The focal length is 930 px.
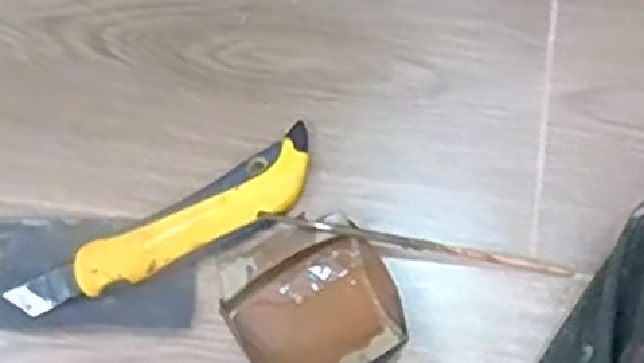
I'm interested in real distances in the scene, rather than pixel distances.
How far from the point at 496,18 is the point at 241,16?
0.510 feet

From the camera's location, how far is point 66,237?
530 millimetres

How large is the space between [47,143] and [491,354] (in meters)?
0.284

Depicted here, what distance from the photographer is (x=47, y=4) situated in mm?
573

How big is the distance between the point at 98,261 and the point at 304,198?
0.119m

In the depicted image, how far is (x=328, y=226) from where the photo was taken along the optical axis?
1.650 ft

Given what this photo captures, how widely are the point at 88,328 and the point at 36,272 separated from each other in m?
0.044

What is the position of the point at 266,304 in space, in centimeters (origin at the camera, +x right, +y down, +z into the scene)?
(-3.1, 6.8, 51.4)

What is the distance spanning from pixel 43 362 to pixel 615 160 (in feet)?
1.131

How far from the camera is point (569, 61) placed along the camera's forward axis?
552mm

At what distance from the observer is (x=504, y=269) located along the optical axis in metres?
0.518

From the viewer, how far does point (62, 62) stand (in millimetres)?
563

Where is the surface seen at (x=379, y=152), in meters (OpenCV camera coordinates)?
(0.034, -0.017, 0.544)

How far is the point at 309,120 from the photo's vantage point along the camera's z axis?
0.549m

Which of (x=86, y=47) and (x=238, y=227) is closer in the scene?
(x=238, y=227)

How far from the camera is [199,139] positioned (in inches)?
21.67

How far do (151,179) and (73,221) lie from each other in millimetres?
50

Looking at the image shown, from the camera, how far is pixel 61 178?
0.545 m

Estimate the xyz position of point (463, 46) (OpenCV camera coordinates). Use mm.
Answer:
(85, -82, 561)
